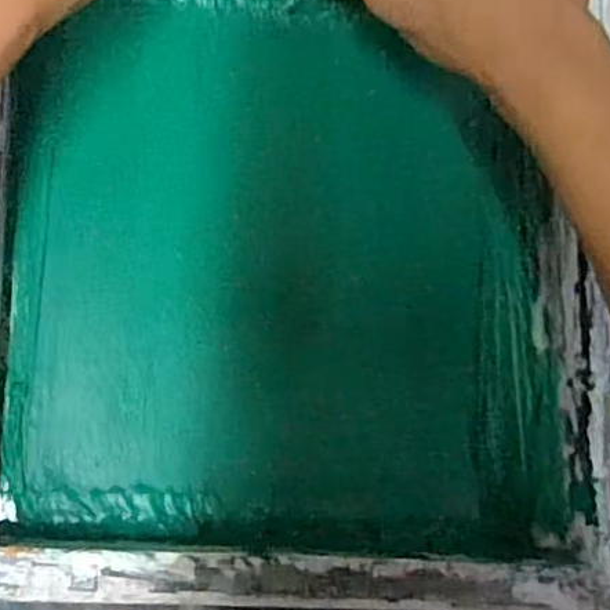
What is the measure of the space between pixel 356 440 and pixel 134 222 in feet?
0.551

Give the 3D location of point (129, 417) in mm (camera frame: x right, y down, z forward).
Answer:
(-92, 59, 397)

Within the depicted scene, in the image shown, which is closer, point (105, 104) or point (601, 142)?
point (601, 142)

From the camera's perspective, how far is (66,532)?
0.377 metres

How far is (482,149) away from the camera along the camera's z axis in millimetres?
455

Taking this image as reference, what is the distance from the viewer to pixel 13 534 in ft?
1.206

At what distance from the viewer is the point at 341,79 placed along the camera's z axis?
44.5 cm

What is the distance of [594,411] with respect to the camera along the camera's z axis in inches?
16.70

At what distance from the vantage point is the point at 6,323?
1.260ft

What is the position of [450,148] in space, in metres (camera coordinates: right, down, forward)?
(0.079, -0.088, 0.454)

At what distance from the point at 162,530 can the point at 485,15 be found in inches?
11.18

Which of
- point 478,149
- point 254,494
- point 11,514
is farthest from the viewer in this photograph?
point 478,149

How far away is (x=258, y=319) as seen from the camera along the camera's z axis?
429 millimetres

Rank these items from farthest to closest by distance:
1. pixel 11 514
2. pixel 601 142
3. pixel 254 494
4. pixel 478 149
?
1. pixel 478 149
2. pixel 254 494
3. pixel 11 514
4. pixel 601 142

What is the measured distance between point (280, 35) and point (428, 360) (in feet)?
0.652

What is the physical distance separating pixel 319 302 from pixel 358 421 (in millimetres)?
68

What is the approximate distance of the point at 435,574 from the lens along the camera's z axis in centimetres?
39.5

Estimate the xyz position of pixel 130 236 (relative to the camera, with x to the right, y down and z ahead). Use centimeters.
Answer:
(-9.5, -3.7, 41.2)

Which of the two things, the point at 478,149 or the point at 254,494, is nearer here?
the point at 254,494

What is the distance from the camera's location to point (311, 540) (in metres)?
0.410

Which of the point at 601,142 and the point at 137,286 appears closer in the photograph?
the point at 601,142

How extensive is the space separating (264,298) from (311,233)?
0.152 feet

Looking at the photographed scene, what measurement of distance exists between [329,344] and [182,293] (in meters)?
0.085
